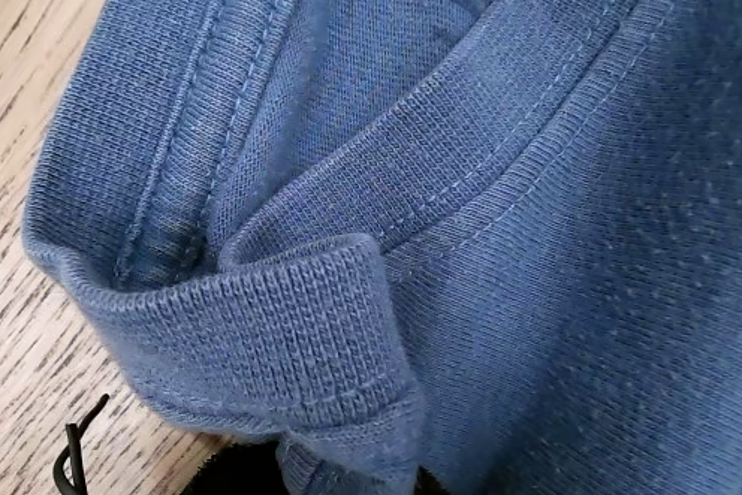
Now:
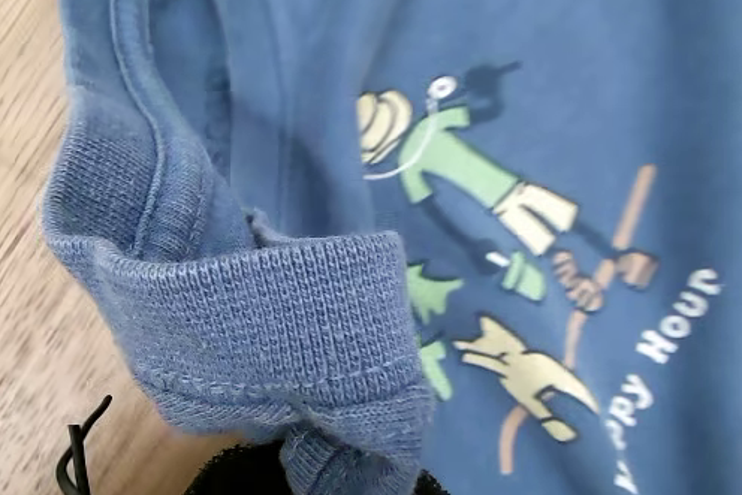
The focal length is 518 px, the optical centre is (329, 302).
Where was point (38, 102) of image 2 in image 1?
out of view
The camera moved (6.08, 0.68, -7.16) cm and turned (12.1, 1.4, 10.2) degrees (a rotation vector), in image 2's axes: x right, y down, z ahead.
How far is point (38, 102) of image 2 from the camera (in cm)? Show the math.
Same point in image 1: out of view, so can't triangulate
Depth by eye ≈ 14.5 cm
